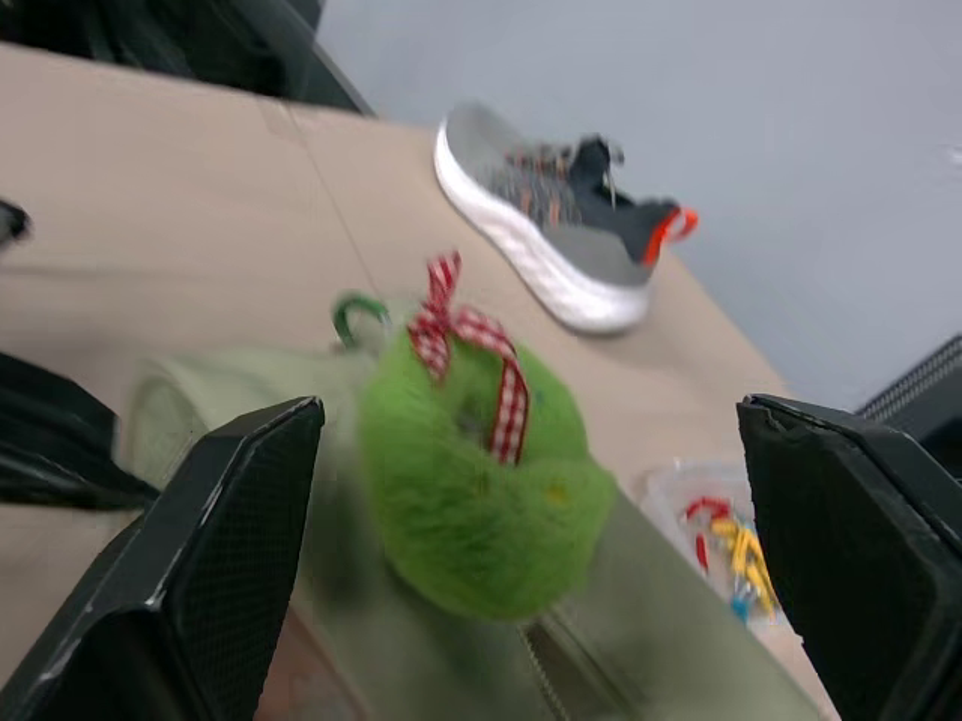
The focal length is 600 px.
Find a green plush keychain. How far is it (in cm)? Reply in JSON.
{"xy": [492, 496], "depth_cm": 11.3}
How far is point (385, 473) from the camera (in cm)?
11.1
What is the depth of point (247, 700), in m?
0.071
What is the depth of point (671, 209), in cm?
44.3
